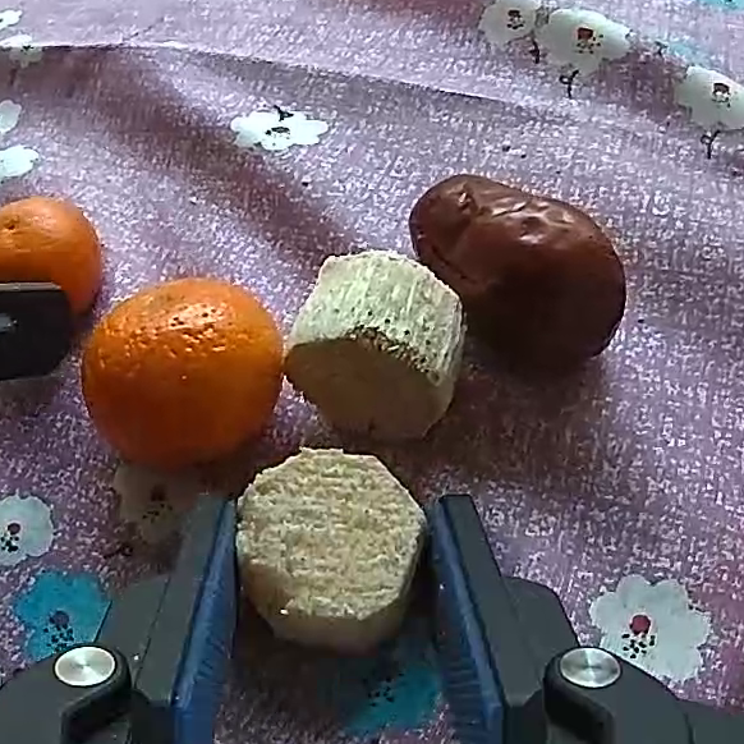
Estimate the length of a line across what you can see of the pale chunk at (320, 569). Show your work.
Actual size: about 3.1 cm
Edges: (306, 647), (343, 451)
Size in the image = sqrt((343 - 306)^2 + (647 - 451)^2) = 199 px
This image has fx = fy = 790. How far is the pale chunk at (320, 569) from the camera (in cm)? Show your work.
Distance = focal length * actual size / size in the image = 790 * 3.1 / 199 = 12.3 cm
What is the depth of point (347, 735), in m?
0.109
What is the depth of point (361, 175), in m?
0.186
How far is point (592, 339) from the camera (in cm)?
13.2
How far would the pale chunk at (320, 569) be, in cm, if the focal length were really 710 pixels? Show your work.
Distance = focal length * actual size / size in the image = 710 * 3.1 / 199 = 11.1 cm
